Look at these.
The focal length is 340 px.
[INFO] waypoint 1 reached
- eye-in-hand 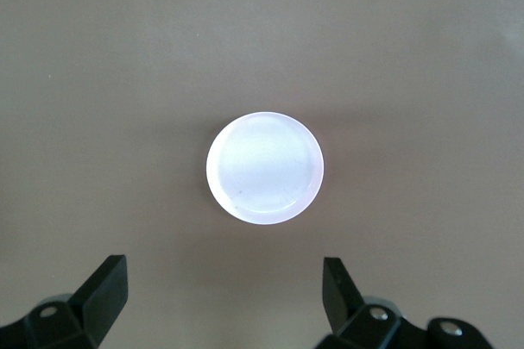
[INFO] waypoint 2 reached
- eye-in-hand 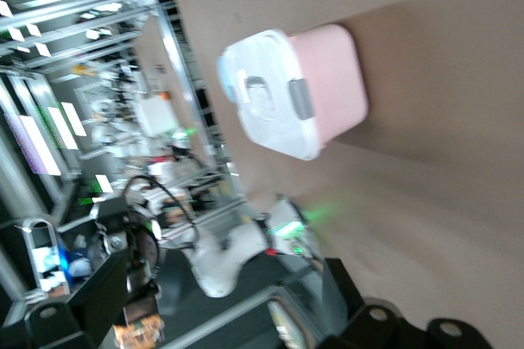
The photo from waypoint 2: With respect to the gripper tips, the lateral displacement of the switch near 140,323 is 10 cm left.
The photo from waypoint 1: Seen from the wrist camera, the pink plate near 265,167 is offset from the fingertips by 4 cm right.
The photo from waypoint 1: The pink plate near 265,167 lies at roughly 54 cm from the camera.
